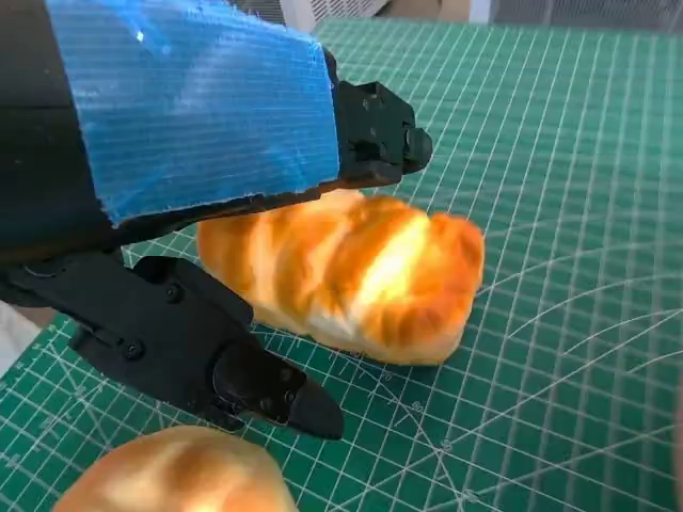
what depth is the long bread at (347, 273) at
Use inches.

about 5.5in

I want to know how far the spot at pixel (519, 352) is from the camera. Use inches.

about 6.1in

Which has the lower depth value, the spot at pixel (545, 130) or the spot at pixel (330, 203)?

the spot at pixel (330, 203)

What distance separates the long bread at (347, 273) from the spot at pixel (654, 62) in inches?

about 9.2in

